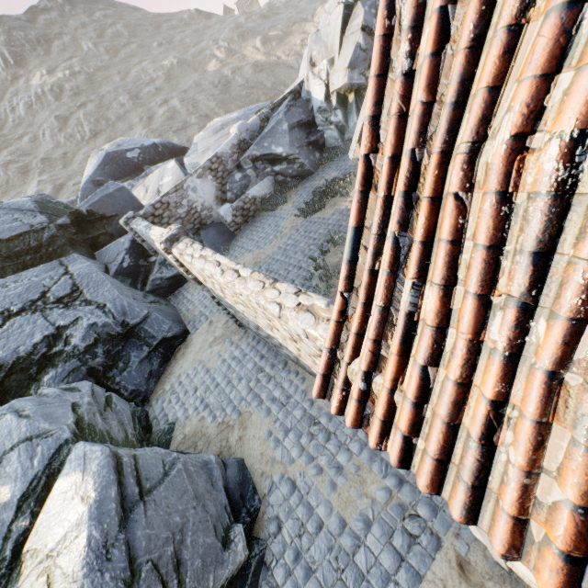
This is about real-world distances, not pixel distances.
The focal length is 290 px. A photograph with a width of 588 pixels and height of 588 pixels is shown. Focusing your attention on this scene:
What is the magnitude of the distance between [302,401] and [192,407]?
312cm

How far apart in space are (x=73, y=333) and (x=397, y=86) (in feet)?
30.4

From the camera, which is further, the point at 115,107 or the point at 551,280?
the point at 115,107

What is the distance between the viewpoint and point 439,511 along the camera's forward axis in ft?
12.5

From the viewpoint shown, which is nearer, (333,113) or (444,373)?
(444,373)

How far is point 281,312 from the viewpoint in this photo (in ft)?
10.5

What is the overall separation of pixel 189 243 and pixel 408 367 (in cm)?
554

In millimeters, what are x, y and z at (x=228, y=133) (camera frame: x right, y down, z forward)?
(-3987, -9730, 17844)

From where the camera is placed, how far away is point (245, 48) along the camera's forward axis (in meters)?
55.4

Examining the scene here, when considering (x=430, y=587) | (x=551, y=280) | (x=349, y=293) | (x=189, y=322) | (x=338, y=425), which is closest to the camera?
(x=551, y=280)

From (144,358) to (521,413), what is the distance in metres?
9.26

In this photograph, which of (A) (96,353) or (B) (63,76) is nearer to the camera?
(A) (96,353)

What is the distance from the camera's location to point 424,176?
160cm

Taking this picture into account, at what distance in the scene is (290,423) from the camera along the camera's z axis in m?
5.69

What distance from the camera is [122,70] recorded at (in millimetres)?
62906

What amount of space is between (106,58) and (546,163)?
95050 millimetres

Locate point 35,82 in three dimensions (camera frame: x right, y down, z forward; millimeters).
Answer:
(-56465, -46235, 64188)

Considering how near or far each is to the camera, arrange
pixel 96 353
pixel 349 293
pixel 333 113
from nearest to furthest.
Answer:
pixel 349 293, pixel 96 353, pixel 333 113

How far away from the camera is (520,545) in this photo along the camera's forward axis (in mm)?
1287

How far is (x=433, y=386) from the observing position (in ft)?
5.21

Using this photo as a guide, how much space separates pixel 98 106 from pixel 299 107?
5857 cm

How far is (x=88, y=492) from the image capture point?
12.6 feet

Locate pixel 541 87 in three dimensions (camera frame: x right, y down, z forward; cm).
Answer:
(97, -81, 116)
